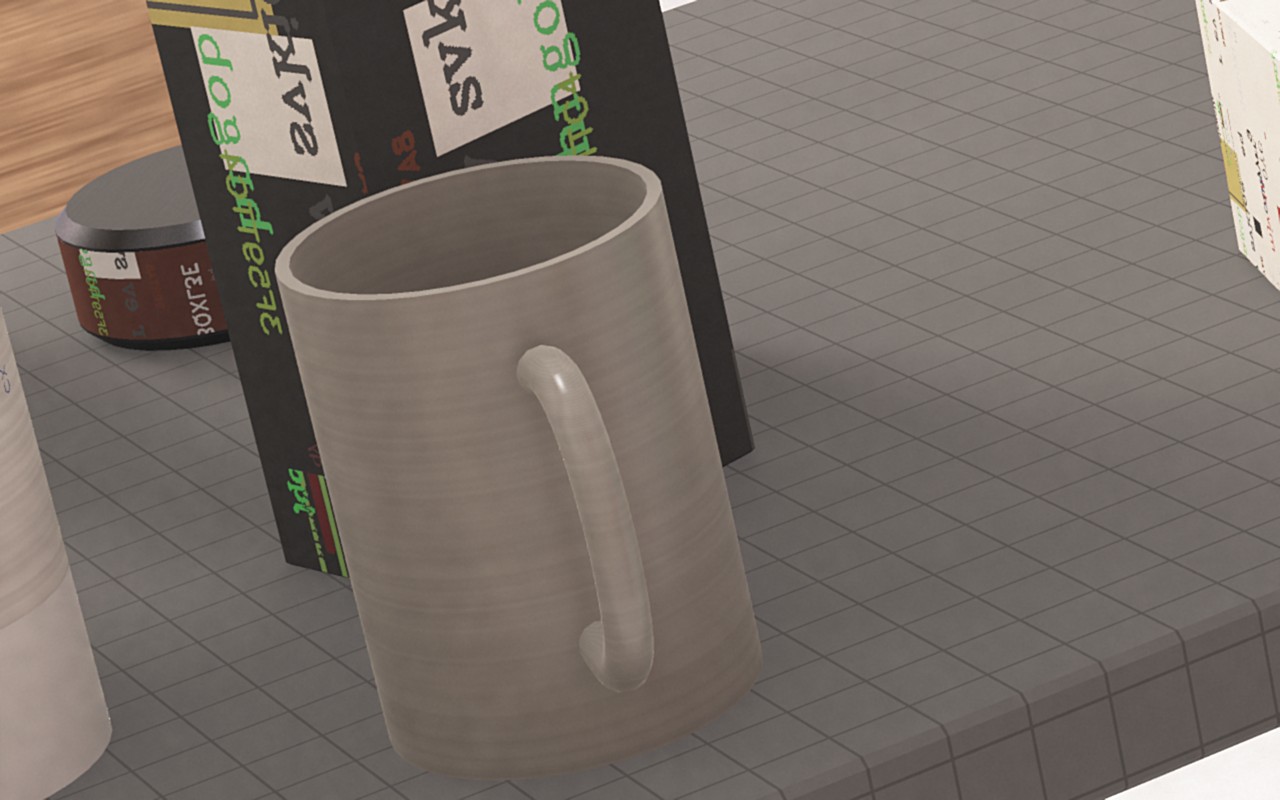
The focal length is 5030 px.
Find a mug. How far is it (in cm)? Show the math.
Location: (522, 466)
Edge pixels: (454, 171), (599, 766)
Span in the image = sqrt((599 - 454)^2 + (766 - 171)^2) = 612 px
Physical span: about 13.4 cm
Distance = focal length * physical span / span in the image = 5030 * 13.4 / 612 = 110.1 cm
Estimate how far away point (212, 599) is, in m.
1.171
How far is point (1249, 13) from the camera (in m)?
1.190
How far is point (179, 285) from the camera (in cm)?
133.8
